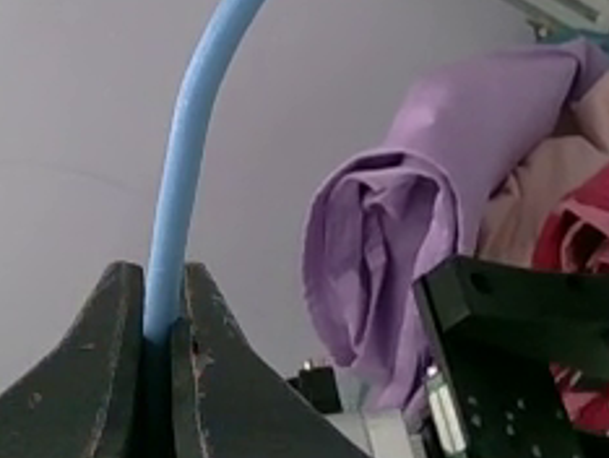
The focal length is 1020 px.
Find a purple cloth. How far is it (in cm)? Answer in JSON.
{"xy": [402, 206], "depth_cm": 56.5}
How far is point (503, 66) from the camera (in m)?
0.63
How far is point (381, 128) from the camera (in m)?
0.86
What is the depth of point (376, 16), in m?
0.83
